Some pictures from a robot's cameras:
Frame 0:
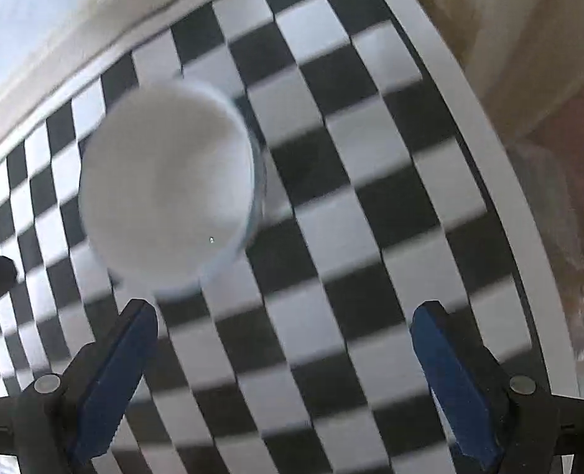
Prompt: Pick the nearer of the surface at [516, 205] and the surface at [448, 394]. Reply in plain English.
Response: Of the surface at [516, 205] and the surface at [448, 394], the camera is closer to the surface at [448, 394].

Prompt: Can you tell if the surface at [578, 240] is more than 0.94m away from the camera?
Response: No

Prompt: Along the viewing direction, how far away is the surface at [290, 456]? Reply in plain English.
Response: The distance between the lens and the surface at [290, 456] is 0.213m.

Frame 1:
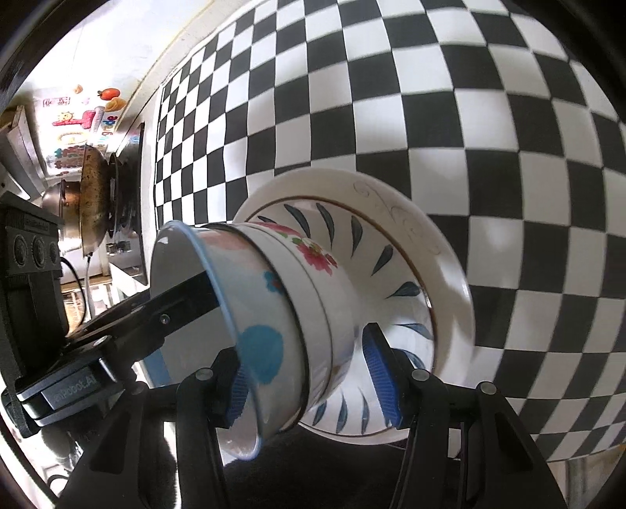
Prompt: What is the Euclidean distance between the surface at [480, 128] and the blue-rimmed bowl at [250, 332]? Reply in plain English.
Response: The actual distance between the surface at [480, 128] and the blue-rimmed bowl at [250, 332] is close to 0.147m.

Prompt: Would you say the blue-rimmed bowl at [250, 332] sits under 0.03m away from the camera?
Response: No

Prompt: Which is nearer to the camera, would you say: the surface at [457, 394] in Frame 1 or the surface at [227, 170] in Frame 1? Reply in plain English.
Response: From the camera's viewpoint, the closer of the surface at [457, 394] in Frame 1 and the surface at [227, 170] in Frame 1 is the surface at [457, 394] in Frame 1.

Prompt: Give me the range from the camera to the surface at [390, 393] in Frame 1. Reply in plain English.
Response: Measured from the camera, the surface at [390, 393] in Frame 1 is 0.073m away.

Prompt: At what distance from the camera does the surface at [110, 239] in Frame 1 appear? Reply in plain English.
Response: The estimated depth of the surface at [110, 239] in Frame 1 from the camera is 0.419m.

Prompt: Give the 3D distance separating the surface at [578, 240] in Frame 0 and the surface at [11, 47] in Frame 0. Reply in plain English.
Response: The estimated distance from the surface at [11, 47] in Frame 0 to the surface at [578, 240] in Frame 0 is 0.832m.

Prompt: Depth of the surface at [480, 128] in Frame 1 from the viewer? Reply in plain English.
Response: The image puts the surface at [480, 128] in Frame 1 at a depth of 0.091m.

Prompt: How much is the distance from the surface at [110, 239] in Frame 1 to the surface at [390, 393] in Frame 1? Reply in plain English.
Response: The direct distance between the surface at [110, 239] in Frame 1 and the surface at [390, 393] in Frame 1 works out to 0.628m.

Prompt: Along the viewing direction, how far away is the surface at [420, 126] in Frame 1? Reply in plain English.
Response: Measured from the camera, the surface at [420, 126] in Frame 1 is 0.111m away.

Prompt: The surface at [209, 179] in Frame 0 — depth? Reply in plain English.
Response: The surface at [209, 179] in Frame 0 lies at roughly 0.223m from the camera.

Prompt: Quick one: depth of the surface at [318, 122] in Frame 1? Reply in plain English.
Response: The range from the camera to the surface at [318, 122] in Frame 1 is 0.145m.

